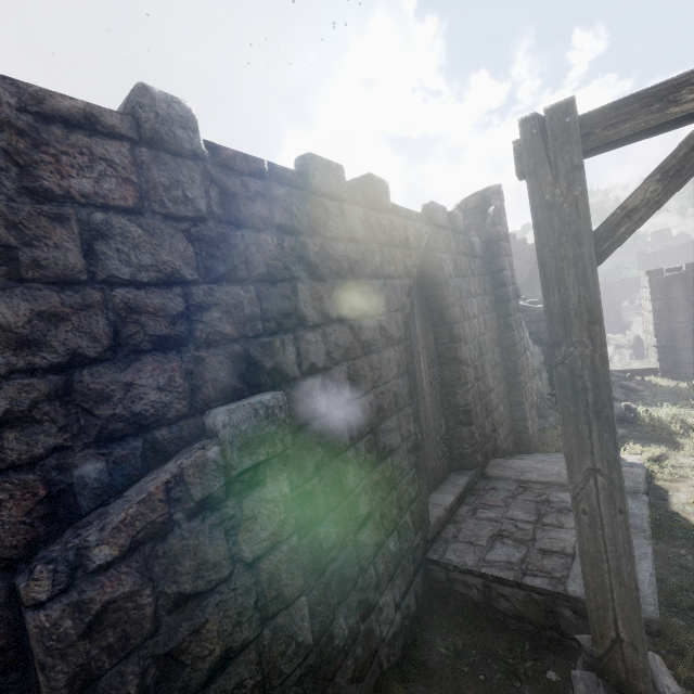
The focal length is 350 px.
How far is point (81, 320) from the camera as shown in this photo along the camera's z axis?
5.83ft

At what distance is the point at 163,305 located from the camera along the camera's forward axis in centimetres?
208

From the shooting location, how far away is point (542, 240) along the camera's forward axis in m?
2.05

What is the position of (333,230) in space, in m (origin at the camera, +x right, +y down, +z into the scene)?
(-0.14, -1.17, 3.48)

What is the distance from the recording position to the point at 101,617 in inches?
60.0

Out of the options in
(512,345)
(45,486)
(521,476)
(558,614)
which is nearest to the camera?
(45,486)

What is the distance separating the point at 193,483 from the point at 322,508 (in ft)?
4.78

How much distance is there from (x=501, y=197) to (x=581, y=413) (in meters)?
8.26

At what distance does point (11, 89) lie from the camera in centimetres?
165

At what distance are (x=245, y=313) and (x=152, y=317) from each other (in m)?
0.64

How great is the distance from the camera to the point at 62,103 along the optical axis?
1795mm

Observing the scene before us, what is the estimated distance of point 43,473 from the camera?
1.61 metres

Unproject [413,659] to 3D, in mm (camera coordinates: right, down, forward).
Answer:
(732, 3432, 3807)

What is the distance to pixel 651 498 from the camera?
20.4 feet

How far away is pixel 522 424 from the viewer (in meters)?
8.40

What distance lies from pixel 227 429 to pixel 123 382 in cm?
61

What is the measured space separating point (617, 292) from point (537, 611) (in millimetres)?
50583

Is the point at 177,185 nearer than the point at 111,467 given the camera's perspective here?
No

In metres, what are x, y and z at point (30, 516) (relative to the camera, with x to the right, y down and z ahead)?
(-1.42, 0.76, 1.56)

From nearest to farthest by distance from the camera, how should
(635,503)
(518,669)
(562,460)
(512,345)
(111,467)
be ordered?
1. (111,467)
2. (518,669)
3. (635,503)
4. (562,460)
5. (512,345)

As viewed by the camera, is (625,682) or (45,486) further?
(625,682)

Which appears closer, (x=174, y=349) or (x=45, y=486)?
(x=45, y=486)

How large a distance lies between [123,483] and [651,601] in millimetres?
4777
